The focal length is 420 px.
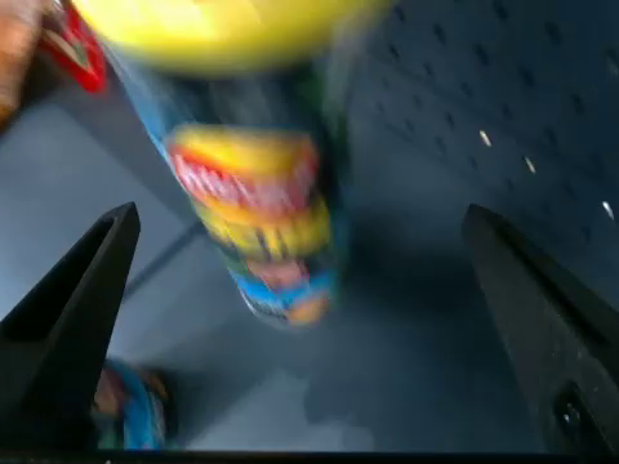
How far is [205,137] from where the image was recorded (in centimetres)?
8.4

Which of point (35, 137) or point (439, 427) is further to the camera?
point (35, 137)

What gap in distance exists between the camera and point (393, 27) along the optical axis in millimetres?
262

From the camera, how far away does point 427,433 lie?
22.8cm

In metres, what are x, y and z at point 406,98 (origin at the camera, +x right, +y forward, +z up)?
(0.064, 0.292, 0.089)

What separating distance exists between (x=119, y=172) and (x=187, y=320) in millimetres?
131

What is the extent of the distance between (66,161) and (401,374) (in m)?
0.281

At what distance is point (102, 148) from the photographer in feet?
1.038

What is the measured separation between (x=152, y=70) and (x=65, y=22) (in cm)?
31.4

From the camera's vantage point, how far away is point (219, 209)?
0.109m

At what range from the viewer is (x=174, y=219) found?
0.941 ft

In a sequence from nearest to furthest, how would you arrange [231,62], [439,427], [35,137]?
1. [231,62]
2. [439,427]
3. [35,137]

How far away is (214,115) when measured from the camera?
0.079 m

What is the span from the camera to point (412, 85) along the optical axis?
0.282m

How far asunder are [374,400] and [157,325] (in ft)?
0.436

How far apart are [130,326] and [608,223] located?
0.283 metres

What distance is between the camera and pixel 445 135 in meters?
0.290

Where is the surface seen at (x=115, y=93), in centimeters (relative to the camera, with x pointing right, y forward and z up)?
(-16.3, 34.2, 11.6)

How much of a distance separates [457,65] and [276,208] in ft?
0.621

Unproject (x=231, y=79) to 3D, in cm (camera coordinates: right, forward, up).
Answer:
(-1.4, 7.2, 2.6)

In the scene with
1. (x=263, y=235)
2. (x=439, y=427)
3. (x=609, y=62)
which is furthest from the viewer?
(x=439, y=427)

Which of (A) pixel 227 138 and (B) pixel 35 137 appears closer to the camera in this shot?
(A) pixel 227 138

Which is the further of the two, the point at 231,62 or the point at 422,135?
the point at 422,135
